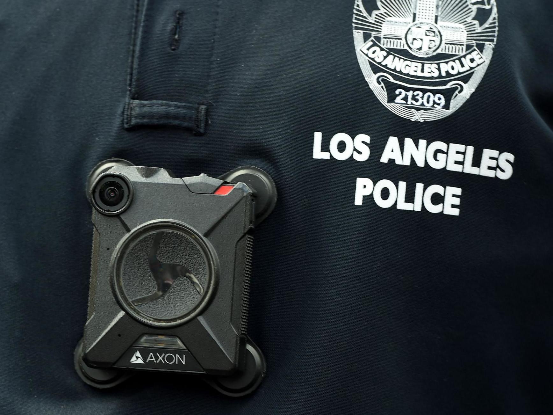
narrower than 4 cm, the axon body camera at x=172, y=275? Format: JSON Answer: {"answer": false}
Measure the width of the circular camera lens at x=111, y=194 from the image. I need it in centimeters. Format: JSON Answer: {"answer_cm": 1.8}
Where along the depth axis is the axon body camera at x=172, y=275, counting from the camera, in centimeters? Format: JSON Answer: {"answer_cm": 39.2}
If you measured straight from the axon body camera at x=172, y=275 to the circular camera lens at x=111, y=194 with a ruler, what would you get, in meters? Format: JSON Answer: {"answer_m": 0.044}
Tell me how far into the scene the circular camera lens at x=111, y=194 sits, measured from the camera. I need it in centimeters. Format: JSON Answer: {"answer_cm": 39.1}
